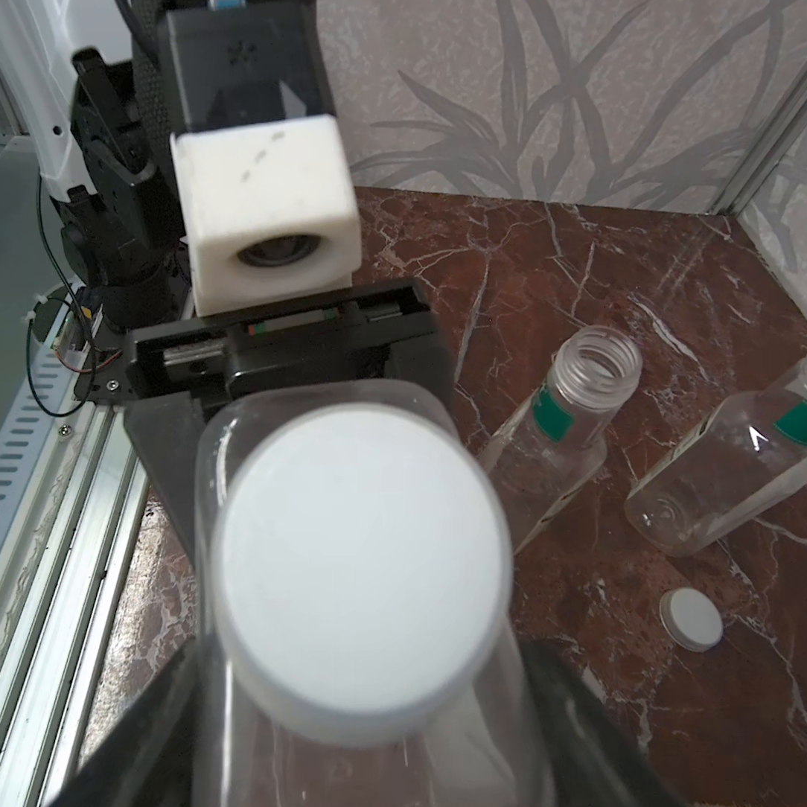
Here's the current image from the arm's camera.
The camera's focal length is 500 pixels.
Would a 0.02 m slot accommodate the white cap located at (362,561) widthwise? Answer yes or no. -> no
